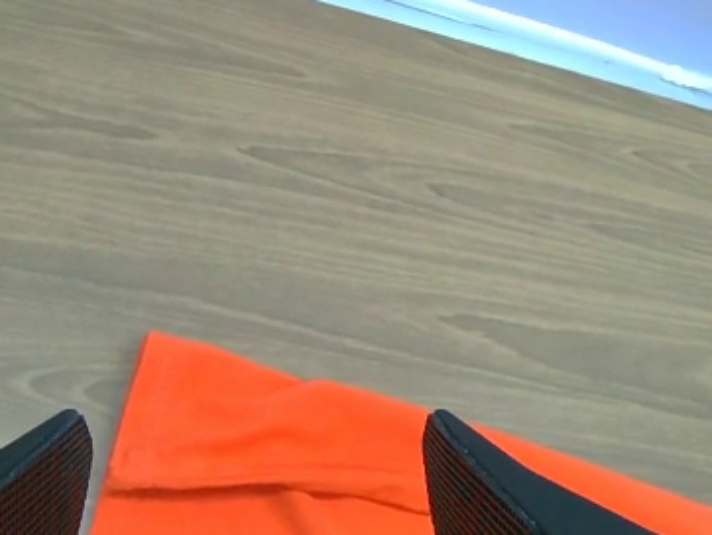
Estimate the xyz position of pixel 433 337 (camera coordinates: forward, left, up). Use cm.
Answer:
(44.9, -4.4, -4.1)

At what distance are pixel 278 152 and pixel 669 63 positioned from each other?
362mm

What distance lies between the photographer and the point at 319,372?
1.355 feet

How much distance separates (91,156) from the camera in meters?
0.433

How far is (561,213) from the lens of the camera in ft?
1.740

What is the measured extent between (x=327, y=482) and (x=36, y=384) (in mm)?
152

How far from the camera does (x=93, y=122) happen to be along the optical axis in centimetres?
44.4

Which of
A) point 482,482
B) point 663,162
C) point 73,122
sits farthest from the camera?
point 663,162

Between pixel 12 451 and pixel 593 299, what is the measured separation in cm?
43.8

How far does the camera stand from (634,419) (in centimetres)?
46.8

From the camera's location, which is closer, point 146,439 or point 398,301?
point 146,439

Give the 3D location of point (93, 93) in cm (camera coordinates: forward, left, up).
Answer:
(45.4, 15.6, 10.3)

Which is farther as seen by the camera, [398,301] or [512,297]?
[512,297]

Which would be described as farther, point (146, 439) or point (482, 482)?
point (146, 439)

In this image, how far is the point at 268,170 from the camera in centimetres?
46.9

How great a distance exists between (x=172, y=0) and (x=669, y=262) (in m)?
0.375

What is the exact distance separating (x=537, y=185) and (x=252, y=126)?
196mm

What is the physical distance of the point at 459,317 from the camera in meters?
0.461

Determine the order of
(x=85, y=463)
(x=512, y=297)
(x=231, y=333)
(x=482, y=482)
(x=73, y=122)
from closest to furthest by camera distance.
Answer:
(x=482, y=482), (x=85, y=463), (x=231, y=333), (x=73, y=122), (x=512, y=297)

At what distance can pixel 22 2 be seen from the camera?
47.1 centimetres

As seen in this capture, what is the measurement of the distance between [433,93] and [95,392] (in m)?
0.313

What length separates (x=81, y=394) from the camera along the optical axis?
36.5 cm

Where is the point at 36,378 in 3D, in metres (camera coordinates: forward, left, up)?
(0.361, 0.156, -0.054)
